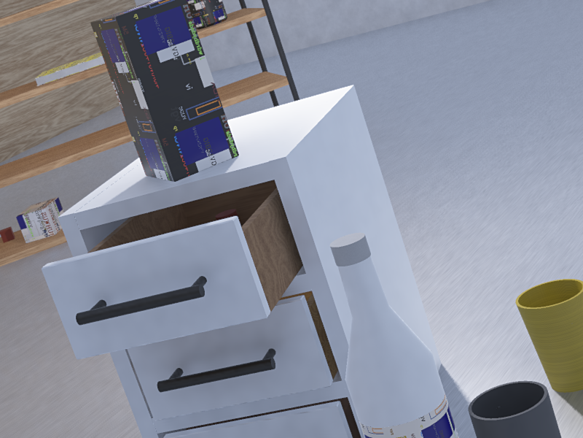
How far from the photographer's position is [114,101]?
549.7 cm

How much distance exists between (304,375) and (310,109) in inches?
12.47

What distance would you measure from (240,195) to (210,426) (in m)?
0.275

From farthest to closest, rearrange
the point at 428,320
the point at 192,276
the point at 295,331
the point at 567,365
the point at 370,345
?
1. the point at 428,320
2. the point at 567,365
3. the point at 295,331
4. the point at 192,276
5. the point at 370,345

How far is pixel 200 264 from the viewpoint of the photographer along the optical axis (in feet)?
3.434

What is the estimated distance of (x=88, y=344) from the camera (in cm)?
110.1

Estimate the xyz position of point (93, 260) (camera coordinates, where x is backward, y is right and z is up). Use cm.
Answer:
(-107.2, -17.5, -3.7)

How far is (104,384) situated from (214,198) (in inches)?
21.68

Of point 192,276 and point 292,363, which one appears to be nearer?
point 192,276

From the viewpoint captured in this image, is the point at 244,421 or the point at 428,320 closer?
the point at 244,421

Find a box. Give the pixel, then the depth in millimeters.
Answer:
[165, 89], 1157 millimeters

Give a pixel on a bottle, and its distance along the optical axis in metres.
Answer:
[387,358], 0.979 metres

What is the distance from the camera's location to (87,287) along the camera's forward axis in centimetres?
108.2

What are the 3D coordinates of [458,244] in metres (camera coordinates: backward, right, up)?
(-1.904, 0.261, -0.041)

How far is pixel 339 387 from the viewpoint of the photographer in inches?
46.08

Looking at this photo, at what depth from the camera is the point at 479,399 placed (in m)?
1.075

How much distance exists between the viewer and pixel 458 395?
1371 millimetres

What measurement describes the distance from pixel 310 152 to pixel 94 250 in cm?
23.0

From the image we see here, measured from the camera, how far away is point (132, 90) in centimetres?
117.4
